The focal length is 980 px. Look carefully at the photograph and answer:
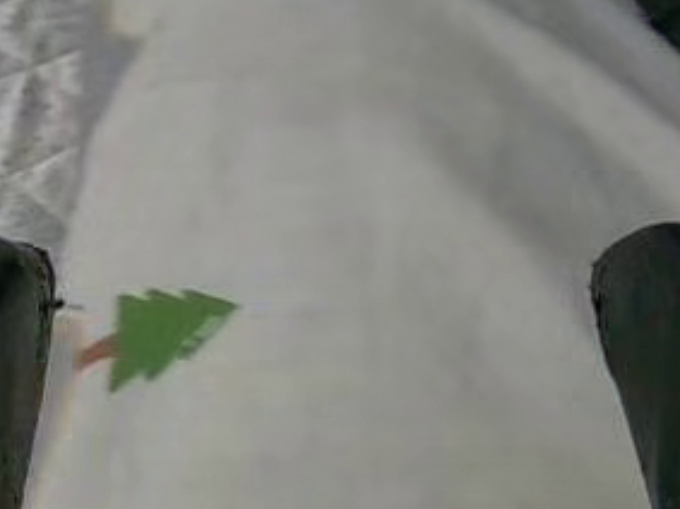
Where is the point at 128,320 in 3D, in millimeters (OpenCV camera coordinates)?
(-74, 23, 337)

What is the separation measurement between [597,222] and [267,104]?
0.460ft

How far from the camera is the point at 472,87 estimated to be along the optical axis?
39.0cm

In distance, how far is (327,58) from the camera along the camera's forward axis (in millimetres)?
413

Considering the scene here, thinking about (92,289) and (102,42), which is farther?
(102,42)

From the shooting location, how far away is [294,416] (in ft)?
0.956

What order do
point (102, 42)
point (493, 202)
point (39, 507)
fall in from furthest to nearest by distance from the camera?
point (102, 42) > point (493, 202) > point (39, 507)

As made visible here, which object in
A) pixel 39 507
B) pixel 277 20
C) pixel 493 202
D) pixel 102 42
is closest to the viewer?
pixel 39 507

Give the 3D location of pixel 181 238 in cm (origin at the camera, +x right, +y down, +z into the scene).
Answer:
(-5.9, -0.6, 35.6)

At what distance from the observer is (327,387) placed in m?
0.295

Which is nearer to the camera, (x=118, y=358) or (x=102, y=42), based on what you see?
(x=118, y=358)

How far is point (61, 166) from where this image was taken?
60.9 cm

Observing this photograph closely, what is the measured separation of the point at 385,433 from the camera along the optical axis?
0.931 feet

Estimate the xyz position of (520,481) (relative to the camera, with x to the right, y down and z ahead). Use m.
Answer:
(0.048, 0.061, 0.272)

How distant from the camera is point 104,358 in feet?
1.081

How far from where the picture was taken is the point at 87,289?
0.363 m

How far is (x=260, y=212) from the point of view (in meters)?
0.352

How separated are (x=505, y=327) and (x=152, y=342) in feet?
0.380

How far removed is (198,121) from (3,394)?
1.071 feet

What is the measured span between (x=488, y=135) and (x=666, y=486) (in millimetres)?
279

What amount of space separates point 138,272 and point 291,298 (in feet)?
0.216

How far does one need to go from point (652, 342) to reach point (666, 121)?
0.993ft

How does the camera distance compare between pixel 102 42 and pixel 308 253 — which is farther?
pixel 102 42
